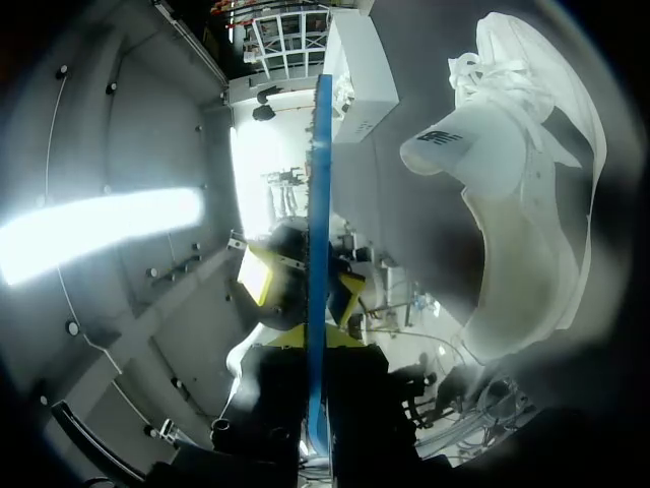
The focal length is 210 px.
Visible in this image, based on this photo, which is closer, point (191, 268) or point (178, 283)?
point (178, 283)

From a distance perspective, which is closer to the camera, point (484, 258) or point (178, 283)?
point (484, 258)

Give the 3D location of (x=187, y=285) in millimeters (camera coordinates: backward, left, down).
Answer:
(-2563, 1817, 536)

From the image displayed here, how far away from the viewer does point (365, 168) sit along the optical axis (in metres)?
0.71

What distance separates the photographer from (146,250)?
2.03 metres

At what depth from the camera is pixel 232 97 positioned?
151.48 inches

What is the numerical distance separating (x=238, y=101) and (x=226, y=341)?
5.29 m

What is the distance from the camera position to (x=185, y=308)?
264.0 cm

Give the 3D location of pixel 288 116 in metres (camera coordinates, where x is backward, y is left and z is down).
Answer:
(-4.081, 0.637, -2.866)

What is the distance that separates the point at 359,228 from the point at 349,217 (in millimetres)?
201

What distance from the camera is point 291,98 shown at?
12.973 ft

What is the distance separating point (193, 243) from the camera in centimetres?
325.0

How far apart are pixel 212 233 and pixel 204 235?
1.446 feet

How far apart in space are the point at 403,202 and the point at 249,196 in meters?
4.40

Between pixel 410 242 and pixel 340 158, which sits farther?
pixel 340 158

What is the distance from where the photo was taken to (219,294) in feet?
12.88

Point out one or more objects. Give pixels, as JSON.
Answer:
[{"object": "tongue", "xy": [458, 147]}]

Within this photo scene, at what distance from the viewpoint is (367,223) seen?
2.694 feet
